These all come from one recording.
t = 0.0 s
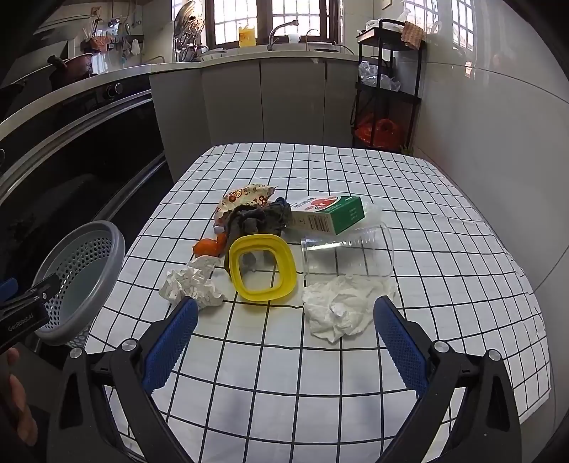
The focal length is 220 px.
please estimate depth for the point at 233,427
5.3 in
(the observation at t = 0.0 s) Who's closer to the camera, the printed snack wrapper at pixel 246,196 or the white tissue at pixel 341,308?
The white tissue
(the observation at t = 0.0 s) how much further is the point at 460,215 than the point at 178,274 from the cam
5.2 in
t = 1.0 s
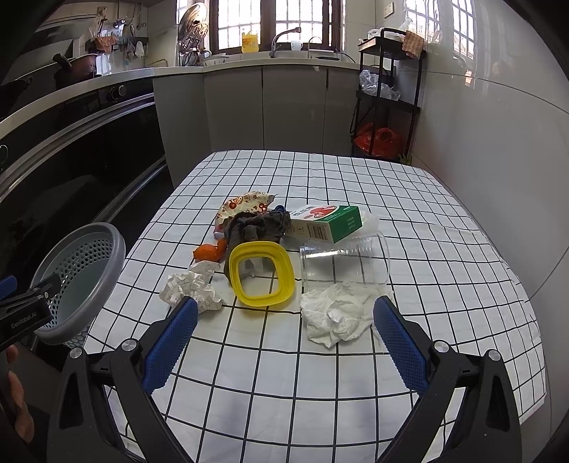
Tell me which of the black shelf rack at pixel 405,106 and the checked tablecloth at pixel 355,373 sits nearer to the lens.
The checked tablecloth
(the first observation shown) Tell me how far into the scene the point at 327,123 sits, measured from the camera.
43.6 in
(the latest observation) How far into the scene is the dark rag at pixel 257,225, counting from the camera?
11.2 in
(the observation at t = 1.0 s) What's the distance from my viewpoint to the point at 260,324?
8.7 in
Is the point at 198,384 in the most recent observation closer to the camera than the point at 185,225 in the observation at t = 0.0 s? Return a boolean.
True
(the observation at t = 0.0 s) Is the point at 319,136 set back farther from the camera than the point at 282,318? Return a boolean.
True
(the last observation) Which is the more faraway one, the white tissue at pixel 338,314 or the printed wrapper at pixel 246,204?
The printed wrapper
